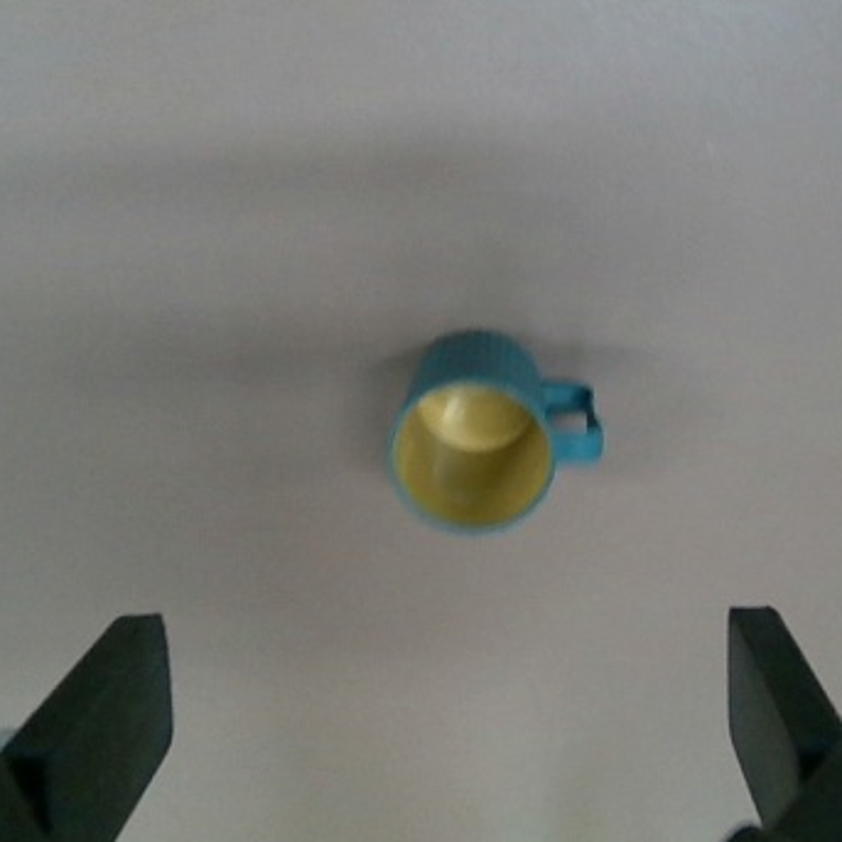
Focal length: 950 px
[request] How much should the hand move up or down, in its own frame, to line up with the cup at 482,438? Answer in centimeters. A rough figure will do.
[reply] 8 centimeters down
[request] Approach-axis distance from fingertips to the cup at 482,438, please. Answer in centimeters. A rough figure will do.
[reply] ~39 centimeters
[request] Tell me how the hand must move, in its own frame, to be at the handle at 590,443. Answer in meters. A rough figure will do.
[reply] 0.06 meters right; 0.07 meters down; 0.34 meters forward
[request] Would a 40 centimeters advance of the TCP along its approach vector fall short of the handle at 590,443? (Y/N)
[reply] N
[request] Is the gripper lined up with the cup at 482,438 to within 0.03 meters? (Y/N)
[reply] N
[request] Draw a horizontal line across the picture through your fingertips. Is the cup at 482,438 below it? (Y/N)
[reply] N
